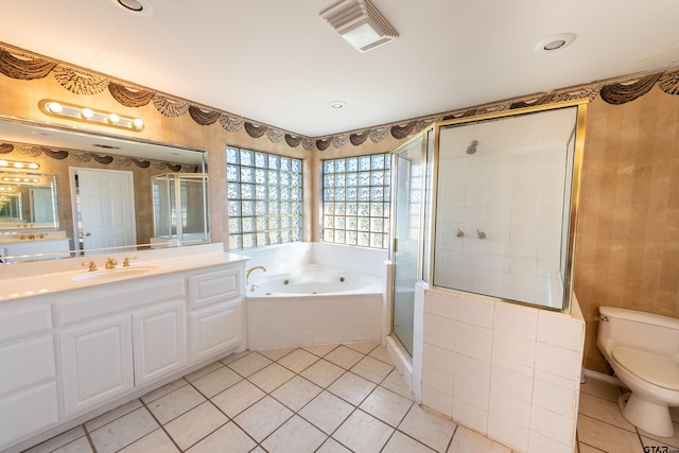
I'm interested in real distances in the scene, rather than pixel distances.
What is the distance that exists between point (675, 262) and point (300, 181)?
11.7ft

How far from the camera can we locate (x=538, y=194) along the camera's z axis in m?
1.83

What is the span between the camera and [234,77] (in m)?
1.98

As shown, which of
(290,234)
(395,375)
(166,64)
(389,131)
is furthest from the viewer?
(290,234)

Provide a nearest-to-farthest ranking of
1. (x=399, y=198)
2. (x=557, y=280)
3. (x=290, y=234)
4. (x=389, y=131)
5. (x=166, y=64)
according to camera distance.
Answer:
(x=557, y=280) → (x=166, y=64) → (x=399, y=198) → (x=389, y=131) → (x=290, y=234)

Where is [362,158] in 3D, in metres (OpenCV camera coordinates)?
(0.30, -0.88, 3.39)

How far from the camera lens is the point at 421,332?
5.94 ft

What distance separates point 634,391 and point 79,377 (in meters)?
3.41

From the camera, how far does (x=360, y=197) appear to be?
3434 mm

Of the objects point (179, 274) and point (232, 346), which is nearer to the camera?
point (179, 274)

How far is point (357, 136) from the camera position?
130 inches

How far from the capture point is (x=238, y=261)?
2332 mm

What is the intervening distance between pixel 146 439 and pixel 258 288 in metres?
1.54

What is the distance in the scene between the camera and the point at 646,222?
189cm

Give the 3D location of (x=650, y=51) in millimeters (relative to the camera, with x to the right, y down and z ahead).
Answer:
(1898, -1067, 1594)

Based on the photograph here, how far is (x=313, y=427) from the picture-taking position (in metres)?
1.62

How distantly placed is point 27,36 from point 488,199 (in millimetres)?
3159

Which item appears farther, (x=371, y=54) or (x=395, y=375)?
(x=395, y=375)

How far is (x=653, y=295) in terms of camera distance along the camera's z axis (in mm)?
1897

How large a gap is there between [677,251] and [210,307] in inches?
137

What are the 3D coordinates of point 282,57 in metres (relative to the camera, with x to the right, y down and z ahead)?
(-0.37, -1.10, 1.71)

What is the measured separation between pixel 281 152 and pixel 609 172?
3.15 m
